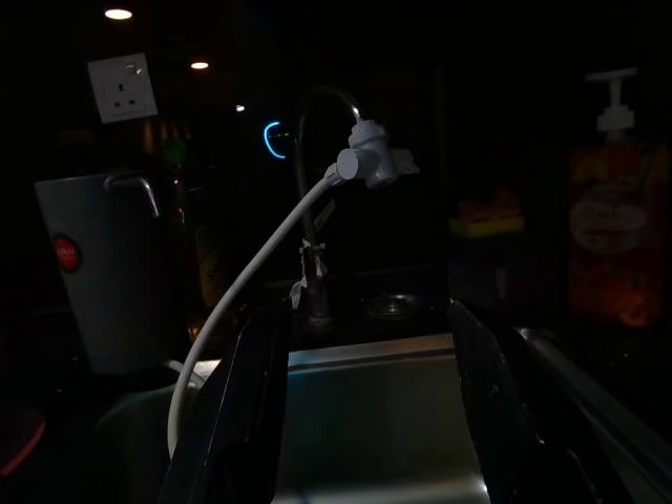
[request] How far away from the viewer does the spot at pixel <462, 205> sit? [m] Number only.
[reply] 0.581
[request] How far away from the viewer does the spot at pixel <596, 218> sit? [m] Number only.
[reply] 0.464
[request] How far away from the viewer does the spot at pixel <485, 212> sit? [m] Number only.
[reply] 0.546
